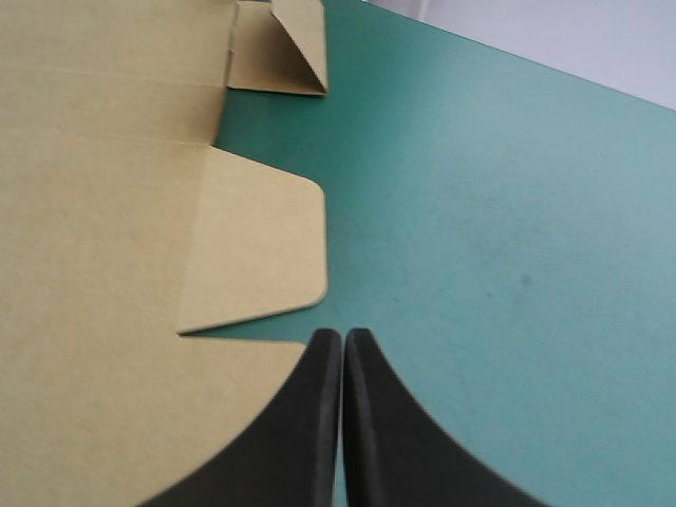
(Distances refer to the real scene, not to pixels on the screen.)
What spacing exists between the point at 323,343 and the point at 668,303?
1.314ft

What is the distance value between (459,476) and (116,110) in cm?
48.5

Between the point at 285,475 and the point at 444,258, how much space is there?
36.0cm

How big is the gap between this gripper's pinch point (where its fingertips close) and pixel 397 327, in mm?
249

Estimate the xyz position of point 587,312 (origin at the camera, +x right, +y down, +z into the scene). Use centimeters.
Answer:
(18.9, 6.3, 39.6)

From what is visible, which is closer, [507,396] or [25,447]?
[25,447]

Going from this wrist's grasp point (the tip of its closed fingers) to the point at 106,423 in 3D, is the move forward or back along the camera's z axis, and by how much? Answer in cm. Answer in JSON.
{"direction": "forward", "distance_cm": 17.7}

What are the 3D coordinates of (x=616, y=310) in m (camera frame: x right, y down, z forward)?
(0.212, 0.061, 0.400)

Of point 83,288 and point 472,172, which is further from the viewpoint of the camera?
point 472,172

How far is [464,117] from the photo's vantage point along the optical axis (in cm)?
54.4

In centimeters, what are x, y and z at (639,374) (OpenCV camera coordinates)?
(20.9, 10.1, 36.4)

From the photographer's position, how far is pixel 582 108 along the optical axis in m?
0.585

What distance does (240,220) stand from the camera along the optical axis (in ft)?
1.342

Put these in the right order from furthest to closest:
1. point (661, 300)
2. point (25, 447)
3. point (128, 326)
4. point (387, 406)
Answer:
point (661, 300) > point (128, 326) > point (25, 447) > point (387, 406)

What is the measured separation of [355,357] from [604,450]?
11.72 inches

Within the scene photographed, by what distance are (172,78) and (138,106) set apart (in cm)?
5.3

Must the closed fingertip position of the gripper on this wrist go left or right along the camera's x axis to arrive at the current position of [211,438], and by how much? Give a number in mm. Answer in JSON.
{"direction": "left", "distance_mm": 73}

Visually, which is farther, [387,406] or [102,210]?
[102,210]

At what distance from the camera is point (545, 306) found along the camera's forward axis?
394mm

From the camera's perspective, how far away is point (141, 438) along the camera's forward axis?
0.296m

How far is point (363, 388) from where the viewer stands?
0.299 ft

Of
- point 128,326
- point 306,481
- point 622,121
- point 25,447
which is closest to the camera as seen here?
point 306,481

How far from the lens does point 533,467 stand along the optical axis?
313mm

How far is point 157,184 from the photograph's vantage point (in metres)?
0.424

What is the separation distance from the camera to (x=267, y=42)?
587 millimetres

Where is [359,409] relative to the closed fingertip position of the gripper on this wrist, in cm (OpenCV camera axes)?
(0.2, -0.3, -3.7)

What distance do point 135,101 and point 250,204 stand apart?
6.62 inches
